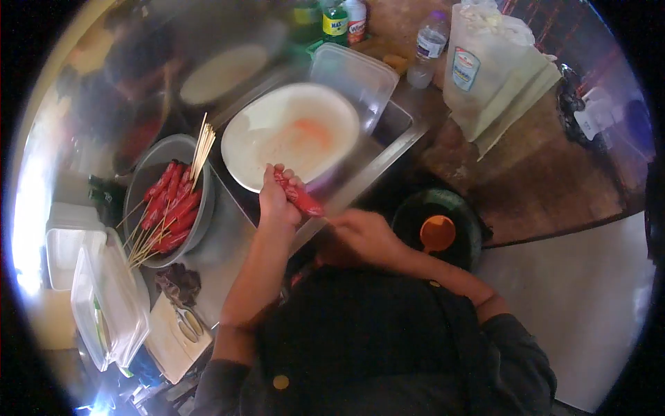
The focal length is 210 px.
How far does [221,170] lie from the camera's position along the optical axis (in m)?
0.493

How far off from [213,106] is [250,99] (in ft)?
0.417

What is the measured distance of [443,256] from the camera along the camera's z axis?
938 mm

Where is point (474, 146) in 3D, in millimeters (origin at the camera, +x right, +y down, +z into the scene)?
(493, -230, 631)

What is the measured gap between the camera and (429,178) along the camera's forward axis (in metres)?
0.880

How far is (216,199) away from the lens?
1.523ft

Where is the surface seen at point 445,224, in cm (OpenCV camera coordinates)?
(50.9, 6.9, 91.0)

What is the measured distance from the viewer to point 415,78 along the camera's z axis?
0.534 meters

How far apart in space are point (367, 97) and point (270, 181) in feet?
1.242

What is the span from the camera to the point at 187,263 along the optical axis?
45.2 cm

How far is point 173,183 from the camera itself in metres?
0.427

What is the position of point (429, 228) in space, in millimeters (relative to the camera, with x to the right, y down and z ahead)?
(432, 85, 930)

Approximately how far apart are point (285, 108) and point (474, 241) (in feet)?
3.027

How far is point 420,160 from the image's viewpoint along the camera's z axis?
0.849 metres

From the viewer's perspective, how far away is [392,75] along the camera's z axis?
0.453 metres
